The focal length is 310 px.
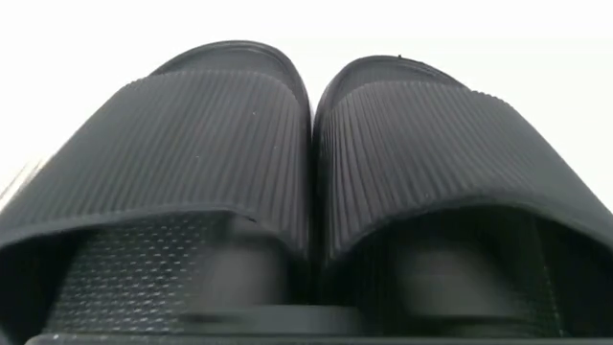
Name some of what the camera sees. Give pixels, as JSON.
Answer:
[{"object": "black slippers", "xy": [215, 135]}]

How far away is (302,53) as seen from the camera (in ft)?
0.836

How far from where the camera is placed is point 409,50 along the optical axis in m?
0.269
